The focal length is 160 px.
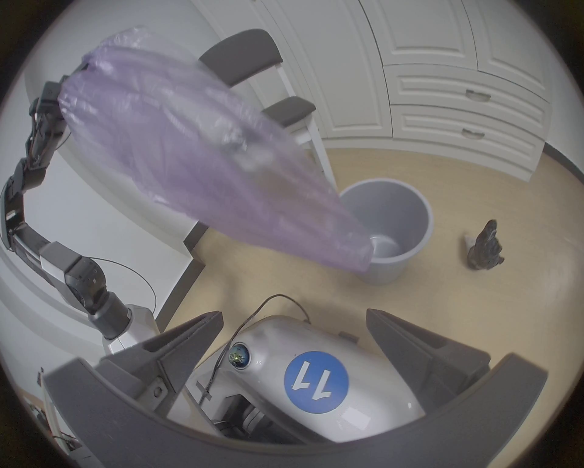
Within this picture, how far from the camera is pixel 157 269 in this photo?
66.8 cm

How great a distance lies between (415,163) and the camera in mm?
614

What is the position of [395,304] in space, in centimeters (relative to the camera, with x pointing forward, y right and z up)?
(38.6, 30.0, -20.1)

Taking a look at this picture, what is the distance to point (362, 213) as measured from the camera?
443 millimetres

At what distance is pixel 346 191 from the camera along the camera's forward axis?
1.247 feet

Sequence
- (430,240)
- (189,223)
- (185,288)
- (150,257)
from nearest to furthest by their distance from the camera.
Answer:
(430,240), (150,257), (185,288), (189,223)

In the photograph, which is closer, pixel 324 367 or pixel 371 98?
pixel 324 367

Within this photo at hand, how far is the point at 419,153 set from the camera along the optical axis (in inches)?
24.93

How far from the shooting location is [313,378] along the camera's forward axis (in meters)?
0.177

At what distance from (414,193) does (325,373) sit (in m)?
0.387

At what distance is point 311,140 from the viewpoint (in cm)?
39.8

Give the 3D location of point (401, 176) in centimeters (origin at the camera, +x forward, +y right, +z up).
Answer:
(61.1, 50.5, 26.7)

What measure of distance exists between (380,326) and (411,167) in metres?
0.842

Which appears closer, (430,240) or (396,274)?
(396,274)

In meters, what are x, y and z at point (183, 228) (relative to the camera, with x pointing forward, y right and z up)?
(0.969, -0.755, 0.043)

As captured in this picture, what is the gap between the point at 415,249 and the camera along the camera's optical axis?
23.3 centimetres

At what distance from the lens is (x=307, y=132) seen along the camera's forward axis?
14.81 inches

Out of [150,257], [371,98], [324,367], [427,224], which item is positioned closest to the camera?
[324,367]

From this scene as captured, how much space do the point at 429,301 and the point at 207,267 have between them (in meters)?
1.025

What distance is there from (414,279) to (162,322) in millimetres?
1285

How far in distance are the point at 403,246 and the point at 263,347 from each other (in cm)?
46.2

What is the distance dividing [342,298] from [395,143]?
829 millimetres

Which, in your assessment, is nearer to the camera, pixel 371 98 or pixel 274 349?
pixel 274 349
